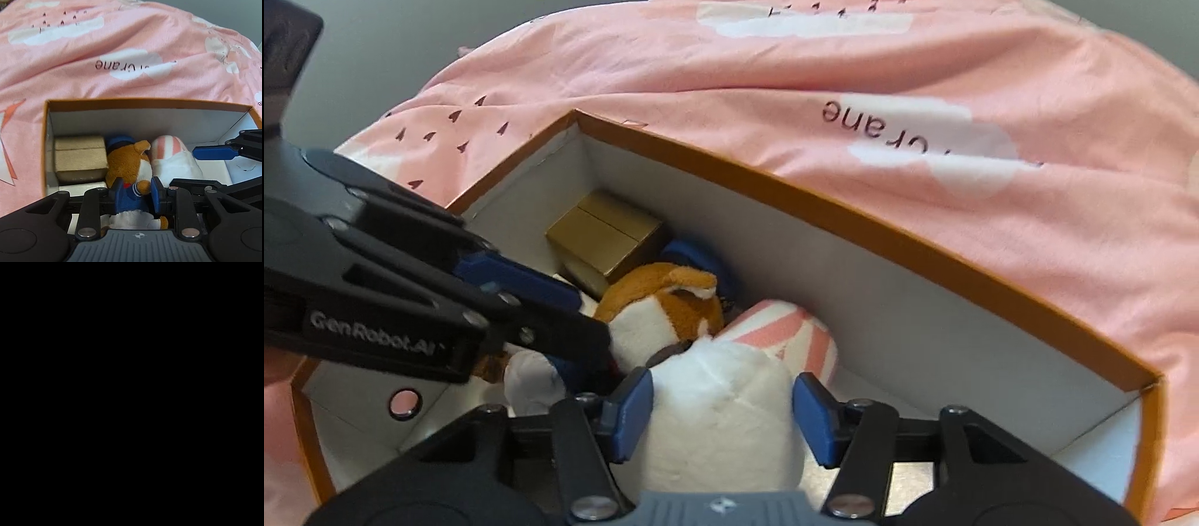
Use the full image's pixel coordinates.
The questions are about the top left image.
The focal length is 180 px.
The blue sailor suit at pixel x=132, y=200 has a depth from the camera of 162 mm.
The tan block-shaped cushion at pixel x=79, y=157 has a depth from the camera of 178 mm.
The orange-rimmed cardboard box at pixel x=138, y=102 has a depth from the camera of 175 mm.
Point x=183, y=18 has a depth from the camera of 409 mm.
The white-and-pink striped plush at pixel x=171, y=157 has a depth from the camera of 202 mm.
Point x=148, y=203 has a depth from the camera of 162 mm.
